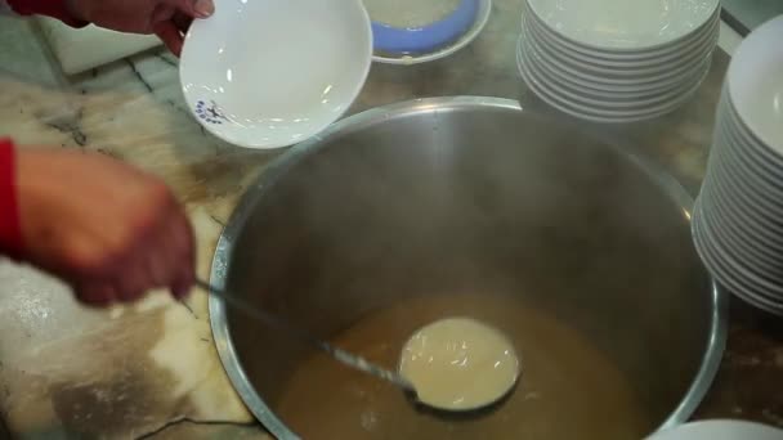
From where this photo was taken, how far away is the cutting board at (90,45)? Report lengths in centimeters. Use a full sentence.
Looking through the camera, the cutting board at (90,45) is about 134.2cm away.
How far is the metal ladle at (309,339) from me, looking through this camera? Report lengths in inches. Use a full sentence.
From the viewpoint of this photo, the metal ladle at (309,339) is 45.0in away.
